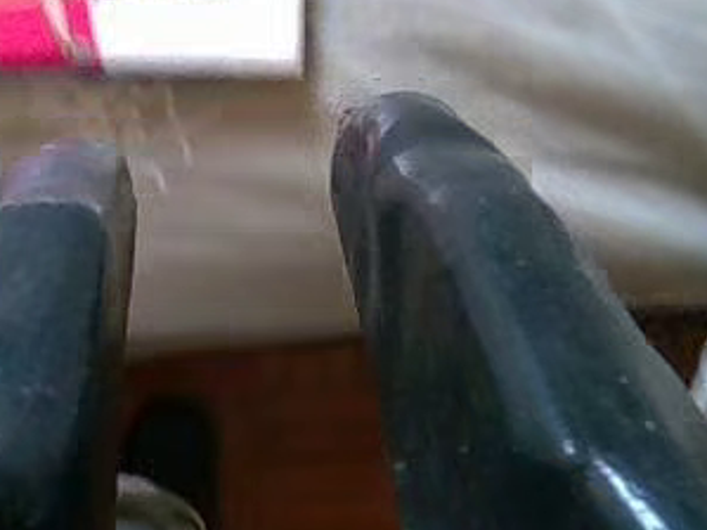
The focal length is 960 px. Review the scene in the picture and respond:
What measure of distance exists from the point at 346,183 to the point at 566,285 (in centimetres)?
3.8

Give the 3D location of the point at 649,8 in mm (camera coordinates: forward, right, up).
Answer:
(259, 77, 68)

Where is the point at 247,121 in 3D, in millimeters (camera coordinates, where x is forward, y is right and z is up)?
(244, -28, 37)

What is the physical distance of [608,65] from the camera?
258mm

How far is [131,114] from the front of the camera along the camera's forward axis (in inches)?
9.44

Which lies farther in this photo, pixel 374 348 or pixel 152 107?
pixel 152 107

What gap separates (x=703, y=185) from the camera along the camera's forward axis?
0.269m

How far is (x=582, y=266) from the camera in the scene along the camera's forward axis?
0.228 feet

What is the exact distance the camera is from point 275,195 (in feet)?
0.819

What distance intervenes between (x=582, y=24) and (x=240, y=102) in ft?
0.304

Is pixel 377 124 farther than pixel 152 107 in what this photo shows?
No

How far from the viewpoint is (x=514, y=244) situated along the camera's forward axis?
68 mm

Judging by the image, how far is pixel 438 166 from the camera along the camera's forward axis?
7.7 centimetres

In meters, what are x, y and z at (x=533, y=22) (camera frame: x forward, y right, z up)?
(0.254, 0.046, 0.064)

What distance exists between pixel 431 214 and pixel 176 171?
18.1 centimetres

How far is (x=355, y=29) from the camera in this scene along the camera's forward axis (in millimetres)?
246

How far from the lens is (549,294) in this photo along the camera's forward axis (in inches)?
2.57

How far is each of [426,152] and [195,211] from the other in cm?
17.6
